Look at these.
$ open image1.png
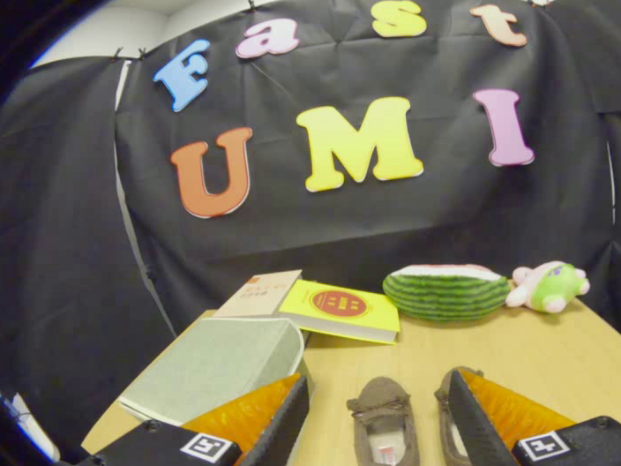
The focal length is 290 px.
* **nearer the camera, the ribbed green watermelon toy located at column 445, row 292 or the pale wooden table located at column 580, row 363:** the pale wooden table
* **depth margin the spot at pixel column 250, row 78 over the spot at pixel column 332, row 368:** 39.5 centimeters
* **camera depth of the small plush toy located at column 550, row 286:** 43.1 centimeters
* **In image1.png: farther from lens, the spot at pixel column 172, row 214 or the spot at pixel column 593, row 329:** the spot at pixel column 172, row 214
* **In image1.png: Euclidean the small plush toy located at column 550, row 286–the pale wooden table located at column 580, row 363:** 20.2 centimeters
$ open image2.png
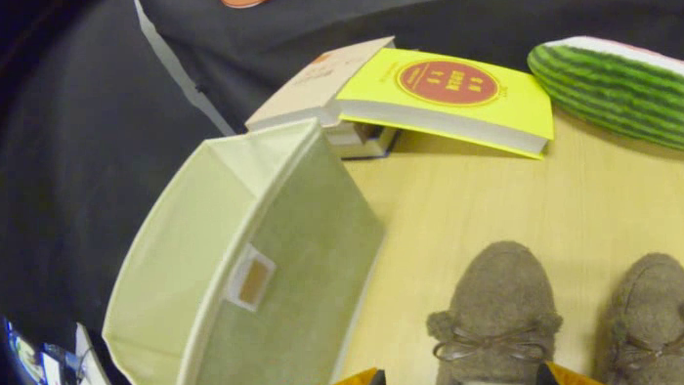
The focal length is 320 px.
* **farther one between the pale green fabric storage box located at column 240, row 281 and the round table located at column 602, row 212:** the round table
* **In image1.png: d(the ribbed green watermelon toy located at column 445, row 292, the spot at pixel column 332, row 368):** 30.2 centimeters
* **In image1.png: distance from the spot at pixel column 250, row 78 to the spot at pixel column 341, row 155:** 51.0 centimeters
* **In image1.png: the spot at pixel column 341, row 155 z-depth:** 87.8 centimeters
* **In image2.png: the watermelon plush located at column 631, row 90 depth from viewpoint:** 24.3 centimeters
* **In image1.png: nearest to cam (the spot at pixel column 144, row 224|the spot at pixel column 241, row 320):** the spot at pixel column 241, row 320
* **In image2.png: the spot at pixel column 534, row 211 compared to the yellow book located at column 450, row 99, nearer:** the spot at pixel column 534, row 211
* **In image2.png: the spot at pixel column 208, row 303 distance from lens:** 17.8 centimeters
